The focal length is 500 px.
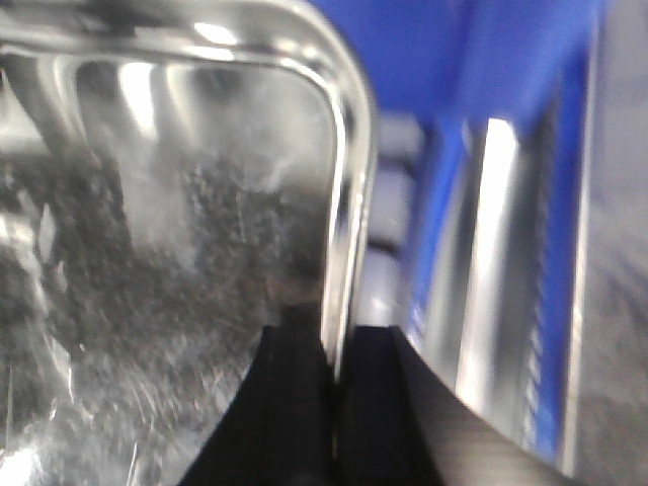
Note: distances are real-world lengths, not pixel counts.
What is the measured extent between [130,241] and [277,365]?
10.0cm

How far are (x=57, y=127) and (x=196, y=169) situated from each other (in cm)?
5.1

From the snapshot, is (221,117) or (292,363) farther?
(221,117)

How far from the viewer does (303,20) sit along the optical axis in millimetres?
136

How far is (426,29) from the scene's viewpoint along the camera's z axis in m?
0.192

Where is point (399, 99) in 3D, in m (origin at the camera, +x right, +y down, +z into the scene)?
(0.035, -0.059, 0.231)

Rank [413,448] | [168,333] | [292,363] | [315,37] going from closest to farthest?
[413,448] < [292,363] < [315,37] < [168,333]

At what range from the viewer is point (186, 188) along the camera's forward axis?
0.166m

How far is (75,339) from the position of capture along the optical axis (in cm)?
17.4

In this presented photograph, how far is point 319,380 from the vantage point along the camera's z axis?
8.7 centimetres

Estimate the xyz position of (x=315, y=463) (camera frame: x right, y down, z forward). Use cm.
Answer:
(-0.1, 3.1, 6.7)

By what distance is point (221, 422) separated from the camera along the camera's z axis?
7.6cm

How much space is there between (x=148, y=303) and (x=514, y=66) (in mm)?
155

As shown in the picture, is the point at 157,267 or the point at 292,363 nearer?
the point at 292,363

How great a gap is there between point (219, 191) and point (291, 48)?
2.03 inches

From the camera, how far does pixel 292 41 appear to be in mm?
140

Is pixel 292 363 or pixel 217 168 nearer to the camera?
pixel 292 363

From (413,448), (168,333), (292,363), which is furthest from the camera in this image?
(168,333)

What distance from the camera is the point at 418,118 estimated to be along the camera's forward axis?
0.819ft

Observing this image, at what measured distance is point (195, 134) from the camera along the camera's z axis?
0.531 feet

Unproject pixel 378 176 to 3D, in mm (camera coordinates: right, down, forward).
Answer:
(29, -27, 262)

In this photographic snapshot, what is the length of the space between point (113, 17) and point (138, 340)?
4.03 inches

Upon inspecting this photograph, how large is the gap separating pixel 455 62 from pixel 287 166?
88 mm
